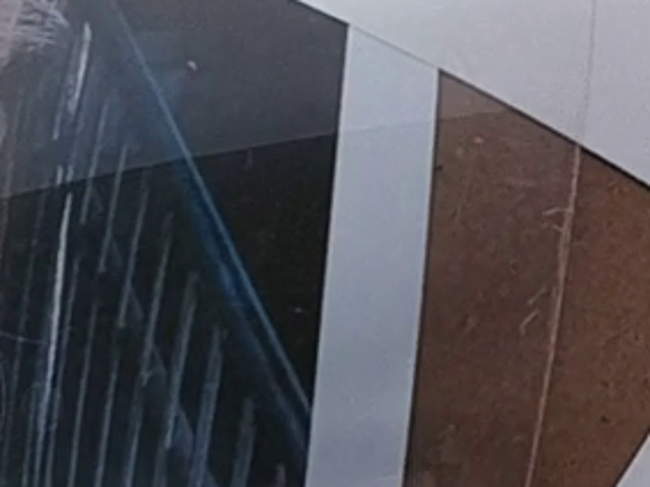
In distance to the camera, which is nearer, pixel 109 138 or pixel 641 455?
pixel 641 455

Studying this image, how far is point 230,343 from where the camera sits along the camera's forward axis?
0.432 feet

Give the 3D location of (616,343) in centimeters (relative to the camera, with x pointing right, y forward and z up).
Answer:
(4.7, 11.9, -1.5)

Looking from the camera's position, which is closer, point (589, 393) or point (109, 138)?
point (589, 393)

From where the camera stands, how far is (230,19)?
0.141m

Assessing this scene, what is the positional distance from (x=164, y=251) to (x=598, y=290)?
74 mm

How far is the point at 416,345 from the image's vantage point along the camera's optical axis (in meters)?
0.125

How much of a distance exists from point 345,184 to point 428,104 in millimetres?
20

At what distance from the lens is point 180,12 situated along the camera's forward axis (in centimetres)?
14.3

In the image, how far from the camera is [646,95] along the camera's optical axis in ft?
0.407

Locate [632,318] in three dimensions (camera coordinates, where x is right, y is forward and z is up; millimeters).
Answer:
(50, 120, -11)

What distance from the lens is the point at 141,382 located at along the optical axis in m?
0.134

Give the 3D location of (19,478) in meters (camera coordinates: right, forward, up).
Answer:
(-0.058, 0.136, -0.044)

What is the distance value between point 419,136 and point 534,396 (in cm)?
4.7

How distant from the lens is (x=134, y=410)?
133 mm

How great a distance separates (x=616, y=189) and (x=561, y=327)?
2.5 centimetres

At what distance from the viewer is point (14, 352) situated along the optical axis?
0.459ft

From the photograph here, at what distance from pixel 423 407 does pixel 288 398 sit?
2.3 cm

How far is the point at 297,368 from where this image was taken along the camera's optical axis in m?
0.129

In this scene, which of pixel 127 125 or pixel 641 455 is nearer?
pixel 641 455

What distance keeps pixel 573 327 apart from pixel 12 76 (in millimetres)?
116
